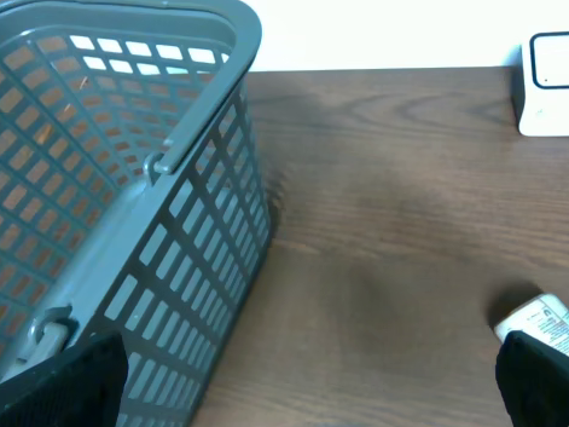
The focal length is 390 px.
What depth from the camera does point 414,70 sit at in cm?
62.5

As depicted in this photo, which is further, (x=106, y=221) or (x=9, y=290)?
(x=106, y=221)

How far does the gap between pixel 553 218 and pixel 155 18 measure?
47.5 centimetres

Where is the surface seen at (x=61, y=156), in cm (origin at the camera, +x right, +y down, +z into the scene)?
(-25.5, -6.5, 46.3)

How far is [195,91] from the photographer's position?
0.382 m

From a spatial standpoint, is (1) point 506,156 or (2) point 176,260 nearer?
(2) point 176,260

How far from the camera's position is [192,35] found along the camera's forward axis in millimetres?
329

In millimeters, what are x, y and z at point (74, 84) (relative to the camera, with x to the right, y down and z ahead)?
(-224, -138, 431)

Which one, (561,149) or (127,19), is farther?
(561,149)

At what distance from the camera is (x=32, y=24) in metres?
0.378

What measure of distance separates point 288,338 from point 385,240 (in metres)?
0.165

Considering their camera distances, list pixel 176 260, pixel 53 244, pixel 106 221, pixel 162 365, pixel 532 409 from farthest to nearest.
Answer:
pixel 106 221, pixel 53 244, pixel 162 365, pixel 176 260, pixel 532 409

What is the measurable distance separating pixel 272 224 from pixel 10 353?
329 mm

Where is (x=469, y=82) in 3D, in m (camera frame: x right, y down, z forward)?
(0.287, -0.202, 0.589)

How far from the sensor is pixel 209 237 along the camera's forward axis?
1.035ft

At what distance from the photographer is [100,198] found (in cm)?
53.8

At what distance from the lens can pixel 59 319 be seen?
19.1 cm

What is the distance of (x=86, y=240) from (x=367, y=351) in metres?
0.383

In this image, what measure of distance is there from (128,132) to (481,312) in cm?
45.9

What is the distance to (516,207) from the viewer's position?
46.4 centimetres

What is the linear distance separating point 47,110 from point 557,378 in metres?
0.488

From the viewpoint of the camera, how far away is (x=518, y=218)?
0.456m

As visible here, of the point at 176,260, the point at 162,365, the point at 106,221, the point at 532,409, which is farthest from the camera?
the point at 106,221
